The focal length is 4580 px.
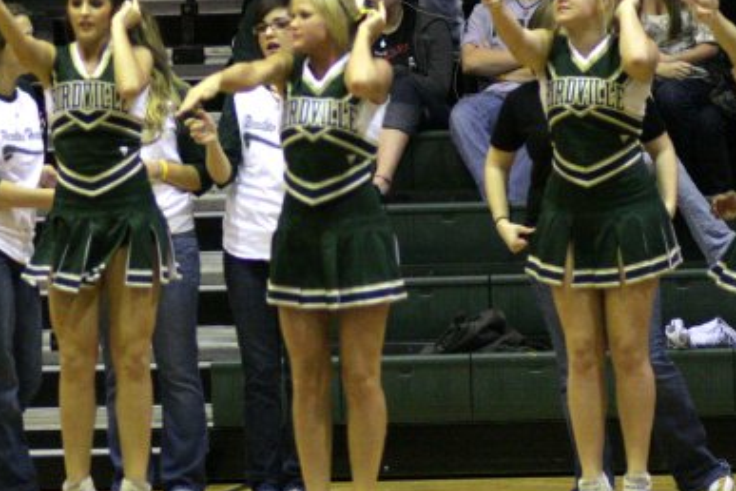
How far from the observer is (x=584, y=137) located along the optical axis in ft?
39.4

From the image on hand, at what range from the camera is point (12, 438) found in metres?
13.6

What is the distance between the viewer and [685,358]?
15416 mm

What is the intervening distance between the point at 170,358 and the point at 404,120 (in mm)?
2958

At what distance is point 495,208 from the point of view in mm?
12738

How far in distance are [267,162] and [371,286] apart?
7.86 ft

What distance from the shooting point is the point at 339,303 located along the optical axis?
37.3 ft

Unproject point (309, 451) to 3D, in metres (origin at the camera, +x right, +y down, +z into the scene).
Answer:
(-0.15, 0.52, 11.51)

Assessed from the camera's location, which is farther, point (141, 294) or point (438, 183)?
point (438, 183)

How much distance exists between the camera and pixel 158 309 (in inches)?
528

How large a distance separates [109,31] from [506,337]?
3801 millimetres

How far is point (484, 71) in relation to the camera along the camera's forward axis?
1707 cm

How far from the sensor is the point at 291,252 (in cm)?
1152

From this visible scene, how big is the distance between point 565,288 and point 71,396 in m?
1.34

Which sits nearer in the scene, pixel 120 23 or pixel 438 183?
pixel 120 23

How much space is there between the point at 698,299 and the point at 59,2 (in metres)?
4.75

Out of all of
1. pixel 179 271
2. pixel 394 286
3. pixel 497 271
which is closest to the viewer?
pixel 394 286

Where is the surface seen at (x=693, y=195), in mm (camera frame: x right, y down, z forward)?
(1121, -174, 15800)

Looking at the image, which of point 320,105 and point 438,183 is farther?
point 438,183

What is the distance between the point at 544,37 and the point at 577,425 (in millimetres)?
1033

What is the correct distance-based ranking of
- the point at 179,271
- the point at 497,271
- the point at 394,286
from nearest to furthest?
the point at 394,286, the point at 179,271, the point at 497,271

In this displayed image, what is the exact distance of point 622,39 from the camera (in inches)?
462

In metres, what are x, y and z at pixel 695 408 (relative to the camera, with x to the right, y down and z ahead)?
(1.04, 0.51, 14.51)
